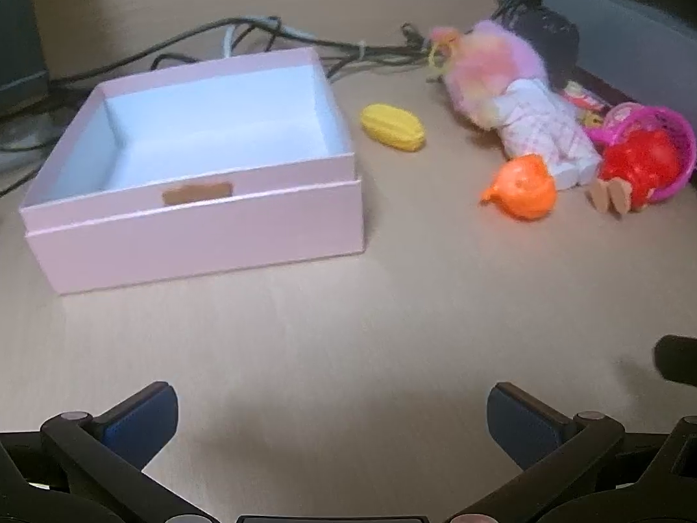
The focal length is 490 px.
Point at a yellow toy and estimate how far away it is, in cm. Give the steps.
Pixel: (391, 127)
Opposite edges: (386, 146), (399, 107)
Size in the image = √((399 - 386)² + (146 - 107)²) = 41 px
Physical size ≈ 3.3 cm
Distance from the camera = focal length · physical size / size in the image = 490 · 3.3 / 41 = 39.4 cm
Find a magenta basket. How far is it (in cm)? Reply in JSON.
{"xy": [677, 135], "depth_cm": 30.2}
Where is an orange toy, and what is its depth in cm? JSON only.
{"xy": [523, 187], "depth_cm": 29.5}
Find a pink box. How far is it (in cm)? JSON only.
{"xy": [198, 236], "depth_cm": 26.2}
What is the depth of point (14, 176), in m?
0.402
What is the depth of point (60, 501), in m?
0.060
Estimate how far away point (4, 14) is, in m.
0.280
